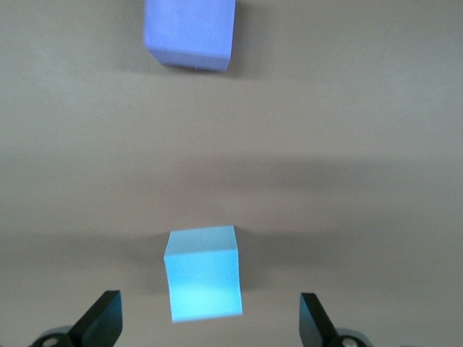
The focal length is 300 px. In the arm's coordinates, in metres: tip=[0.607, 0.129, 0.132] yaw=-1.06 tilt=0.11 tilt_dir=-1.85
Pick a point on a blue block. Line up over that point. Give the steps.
Blue block: at (204, 270)
Going straight down, the gripper lands at: (210, 222)
Error right in the image ≈ -0.007 m
Error up in the image ≈ -0.023 m
Image right, in the arm's axes = (cos(yaw), sin(yaw)) = (cos(-1.06), sin(-1.06)) = (0.489, -0.872)
Image up, in the arm's axes = (-sin(yaw), cos(yaw)) = (0.872, 0.489)
Move = error right · image right + error up · image up = -0.007 · (0.489, -0.872) + (-0.023) · (0.872, 0.489) = (-0.023, -0.005) m
New position = tip + move = (0.607, 0.129) + (-0.023, -0.005) = (0.584, 0.124) m
Distance to move = √((-0.023)² + (-0.005)²) = 0.024 m
Lined up before moving (within 0.02 m)? 0.024 ≥ 0.02, so no
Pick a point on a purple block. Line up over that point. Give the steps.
Purple block: at (189, 33)
Going straight down, the gripper lands at: (210, 222)
Error right in the image ≈ -0.011 m
Error up in the image ≈ 0.155 m
Image right, in the arm's axes = (cos(yaw), sin(yaw)) = (cos(-1.06), sin(-1.06)) = (0.489, -0.872)
Image up, in the arm's axes = (-sin(yaw), cos(yaw)) = (0.872, 0.489)
Move = error right · image right + error up · image up = -0.011 · (0.489, -0.872) + 0.155 · (0.872, 0.489) = (0.130, 0.085) m
New position = tip + move = (0.607, 0.129) + (0.130, 0.085) = (0.737, 0.214) m
Distance to move = √(0.130² + 0.085²) = 0.155 m
Lined up before moving (within 0.02 m)? 0.155 ≥ 0.02, so no
